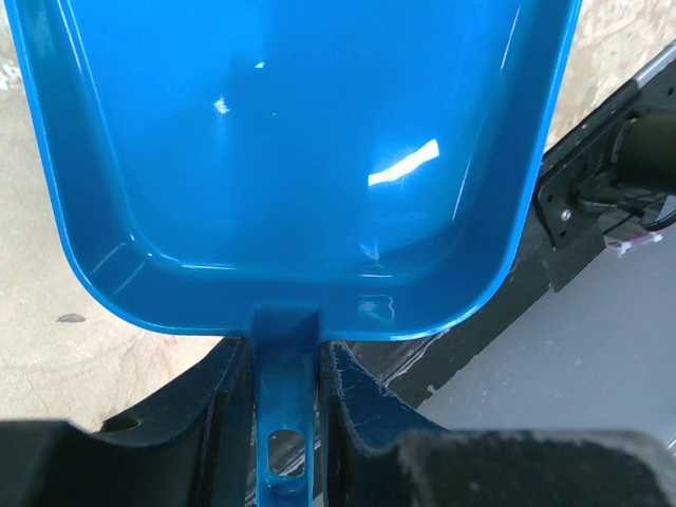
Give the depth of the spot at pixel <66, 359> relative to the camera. Approx. 26.1 cm
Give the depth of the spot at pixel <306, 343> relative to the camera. Approx. 13.0 cm
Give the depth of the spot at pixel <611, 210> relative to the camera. Approx. 40.1 cm
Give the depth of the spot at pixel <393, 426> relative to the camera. Approx. 7.1 cm
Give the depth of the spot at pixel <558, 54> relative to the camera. Approx. 10.5 cm
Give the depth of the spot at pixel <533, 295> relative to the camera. Approx. 41.4 cm
